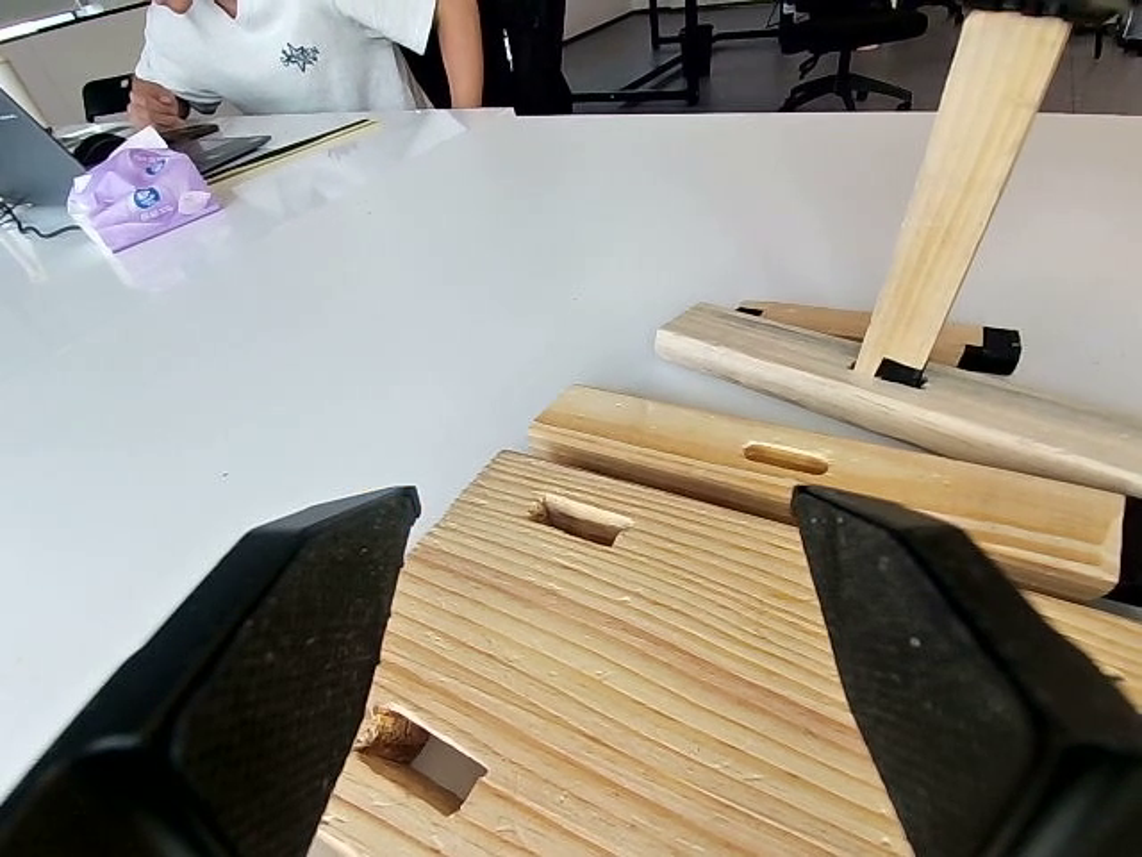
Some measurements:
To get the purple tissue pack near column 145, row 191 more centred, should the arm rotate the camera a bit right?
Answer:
no
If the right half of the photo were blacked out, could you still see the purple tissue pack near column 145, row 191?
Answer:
yes
